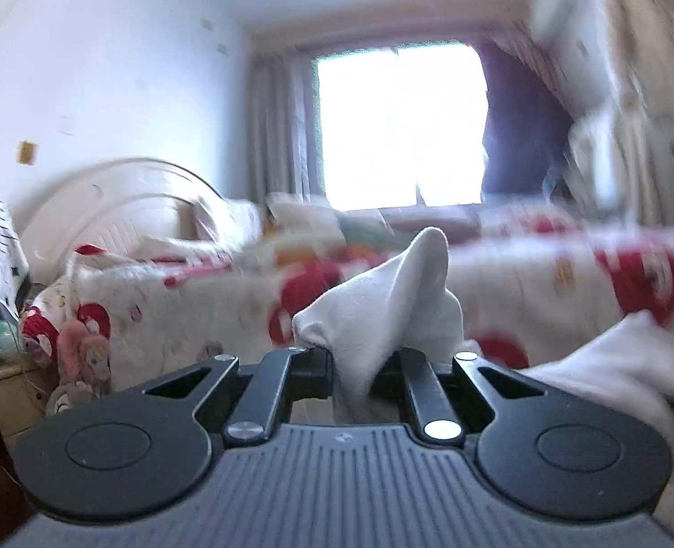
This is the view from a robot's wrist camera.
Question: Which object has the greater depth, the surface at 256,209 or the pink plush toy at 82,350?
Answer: surface at 256,209

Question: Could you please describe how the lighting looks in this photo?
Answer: The window is overexposed by bright daylight, while the rest of the room is more softly lit.

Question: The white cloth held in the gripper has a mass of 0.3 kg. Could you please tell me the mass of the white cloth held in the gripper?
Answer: The white cloth has a mass of 0.3 kg.

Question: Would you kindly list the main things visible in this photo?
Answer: There is a black and grey gripper, a white cloth, a bed with patterned bedding and a pale headboard, plush toys, a window and curtains.

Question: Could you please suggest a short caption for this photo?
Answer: Gripper holding white cloth in a bedroom

